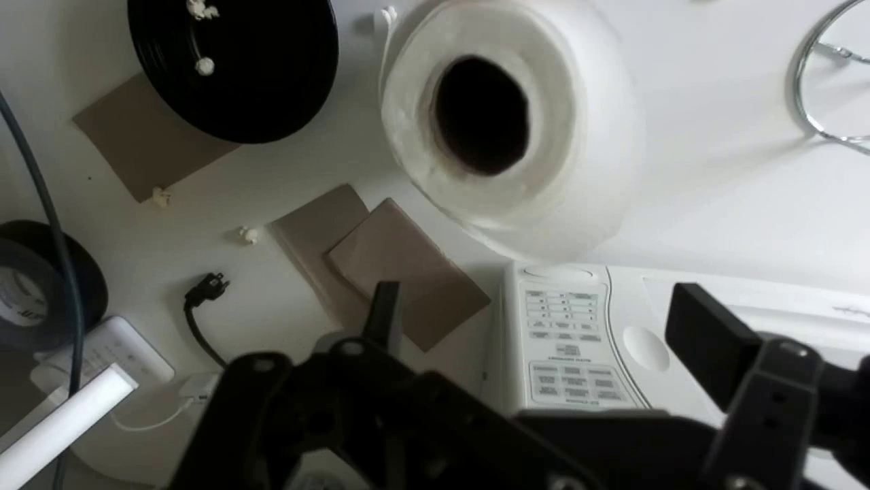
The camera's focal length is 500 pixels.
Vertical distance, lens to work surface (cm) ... 48.2
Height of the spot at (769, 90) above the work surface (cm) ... 0.0
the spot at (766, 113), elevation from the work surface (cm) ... 0.0
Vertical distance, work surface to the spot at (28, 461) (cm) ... 20.2
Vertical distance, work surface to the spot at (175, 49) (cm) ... 2.5
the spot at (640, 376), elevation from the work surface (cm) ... 19.2
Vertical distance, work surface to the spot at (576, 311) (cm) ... 11.2
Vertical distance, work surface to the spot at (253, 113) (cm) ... 2.5
